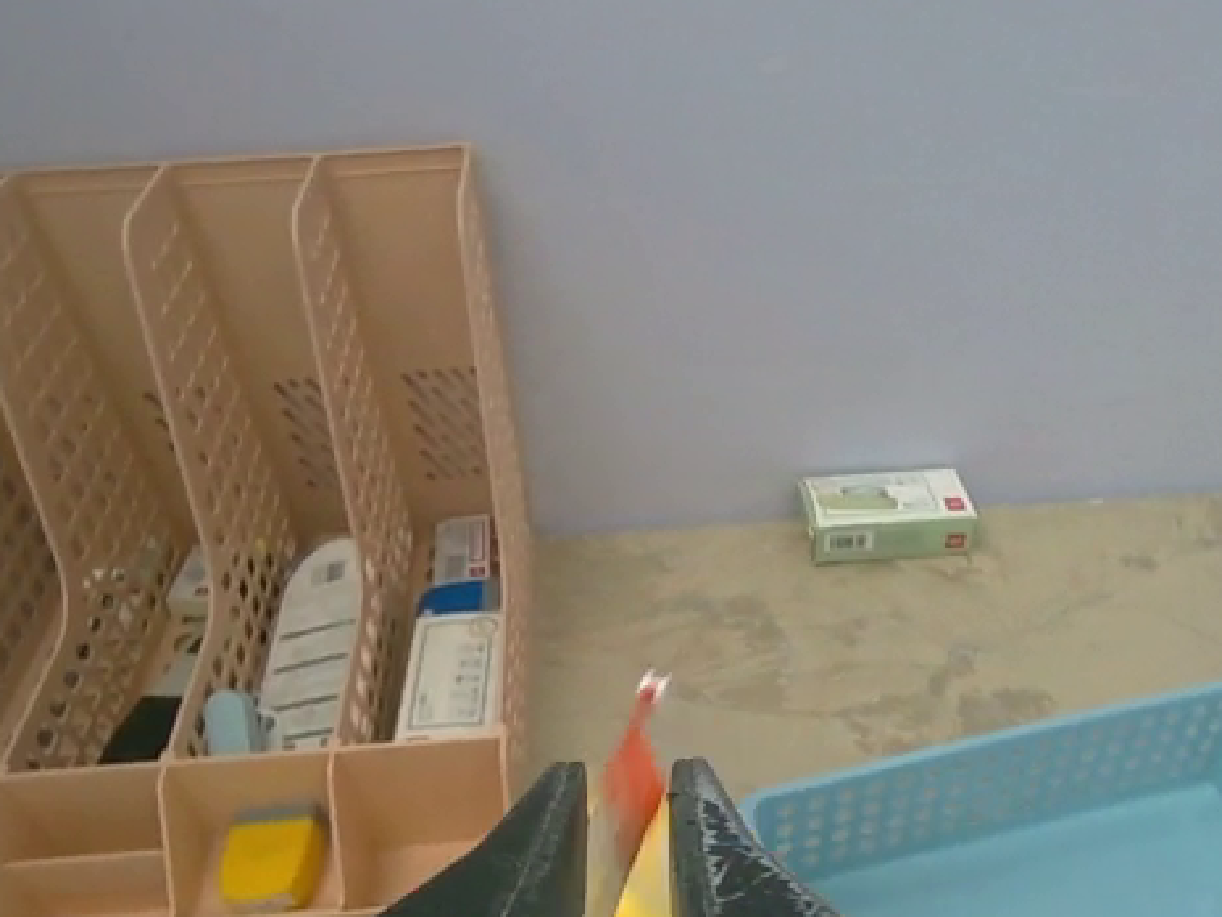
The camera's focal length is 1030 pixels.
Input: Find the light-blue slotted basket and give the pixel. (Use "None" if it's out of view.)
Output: 1094,849
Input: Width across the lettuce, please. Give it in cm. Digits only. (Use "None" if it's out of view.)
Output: None
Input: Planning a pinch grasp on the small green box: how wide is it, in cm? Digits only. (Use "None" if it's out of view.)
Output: 6
